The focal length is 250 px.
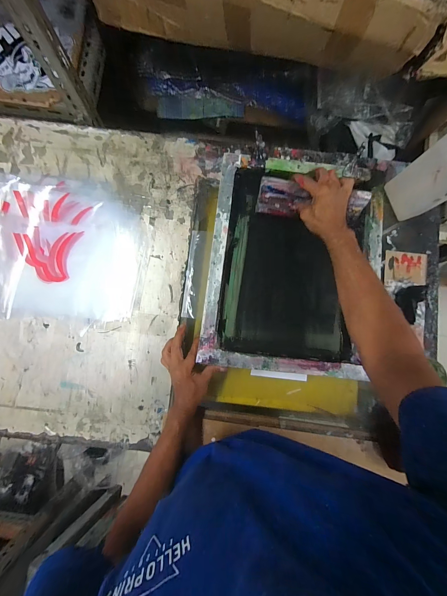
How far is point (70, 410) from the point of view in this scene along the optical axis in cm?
53.1

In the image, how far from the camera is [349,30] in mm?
362

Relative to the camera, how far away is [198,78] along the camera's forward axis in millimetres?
700

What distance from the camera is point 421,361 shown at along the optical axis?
0.35m

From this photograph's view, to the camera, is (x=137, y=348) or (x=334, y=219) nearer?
(x=334, y=219)

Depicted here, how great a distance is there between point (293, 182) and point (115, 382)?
54.7 cm

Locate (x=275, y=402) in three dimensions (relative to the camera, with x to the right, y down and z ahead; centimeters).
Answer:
(12.0, 24.0, 57.6)

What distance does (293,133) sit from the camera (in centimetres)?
79.2

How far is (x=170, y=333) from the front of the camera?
556 millimetres

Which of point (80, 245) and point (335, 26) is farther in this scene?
point (80, 245)

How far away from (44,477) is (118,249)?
118.1 centimetres

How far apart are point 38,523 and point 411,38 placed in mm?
1531

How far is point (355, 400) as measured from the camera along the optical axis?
56.4 centimetres

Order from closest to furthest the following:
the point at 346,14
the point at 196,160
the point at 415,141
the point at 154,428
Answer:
the point at 346,14
the point at 154,428
the point at 196,160
the point at 415,141

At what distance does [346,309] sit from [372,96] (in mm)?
599

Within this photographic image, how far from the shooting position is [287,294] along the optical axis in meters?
0.56

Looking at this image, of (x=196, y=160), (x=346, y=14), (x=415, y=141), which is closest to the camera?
(x=346, y=14)

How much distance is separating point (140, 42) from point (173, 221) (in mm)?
484

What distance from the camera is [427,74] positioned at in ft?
1.68

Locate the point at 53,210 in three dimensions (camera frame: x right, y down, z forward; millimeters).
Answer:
(-380, -195, 561)

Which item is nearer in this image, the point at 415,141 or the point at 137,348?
the point at 137,348

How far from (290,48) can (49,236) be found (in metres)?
0.60

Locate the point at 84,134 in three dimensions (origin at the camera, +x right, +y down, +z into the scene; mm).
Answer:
(-324, -380, 586)
